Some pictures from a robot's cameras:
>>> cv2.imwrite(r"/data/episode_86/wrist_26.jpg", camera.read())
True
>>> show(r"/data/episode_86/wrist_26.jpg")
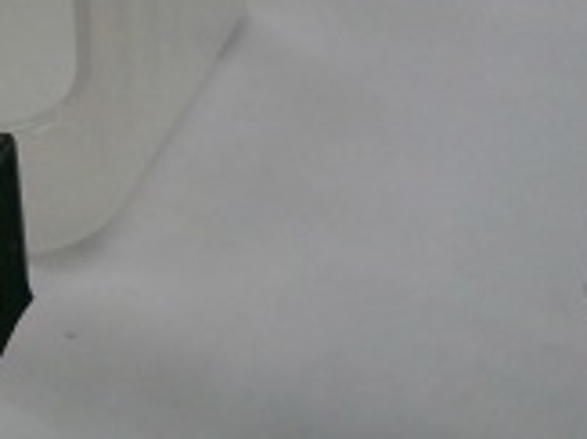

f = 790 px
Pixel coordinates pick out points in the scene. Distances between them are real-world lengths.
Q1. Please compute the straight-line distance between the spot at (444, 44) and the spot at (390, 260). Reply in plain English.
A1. I'd say 92 millimetres.

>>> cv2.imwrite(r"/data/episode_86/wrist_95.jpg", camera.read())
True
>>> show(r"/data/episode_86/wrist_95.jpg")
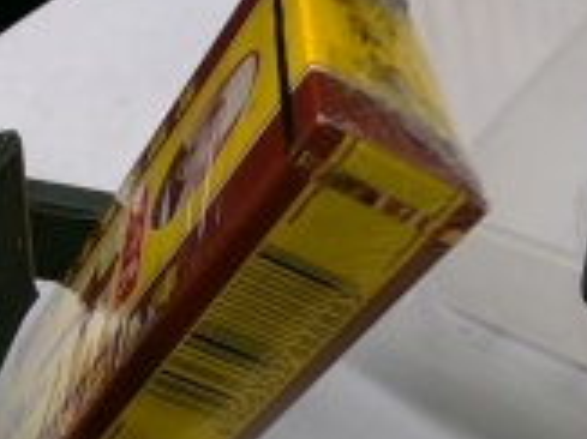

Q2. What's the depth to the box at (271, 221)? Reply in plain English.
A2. About 89 millimetres.

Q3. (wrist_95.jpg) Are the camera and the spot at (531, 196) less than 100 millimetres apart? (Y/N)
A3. N

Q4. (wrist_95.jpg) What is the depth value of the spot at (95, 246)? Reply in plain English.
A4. Looks like 148 millimetres.

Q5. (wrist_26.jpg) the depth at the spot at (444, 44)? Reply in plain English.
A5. 256 millimetres.

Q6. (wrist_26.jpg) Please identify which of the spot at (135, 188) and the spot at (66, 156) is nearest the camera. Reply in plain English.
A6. Going with the spot at (66, 156).

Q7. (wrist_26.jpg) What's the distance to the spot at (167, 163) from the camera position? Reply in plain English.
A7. Maybe 218 millimetres.

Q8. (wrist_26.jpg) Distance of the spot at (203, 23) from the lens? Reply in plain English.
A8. Somewhere near 216 millimetres.

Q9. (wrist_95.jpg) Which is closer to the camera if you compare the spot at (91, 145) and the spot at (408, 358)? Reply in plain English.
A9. The spot at (408, 358) is closer to the camera.

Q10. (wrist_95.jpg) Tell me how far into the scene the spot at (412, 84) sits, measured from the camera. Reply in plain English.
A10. I'd say 101 millimetres.

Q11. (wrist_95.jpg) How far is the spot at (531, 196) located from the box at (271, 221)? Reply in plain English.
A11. They're about 132 millimetres apart.

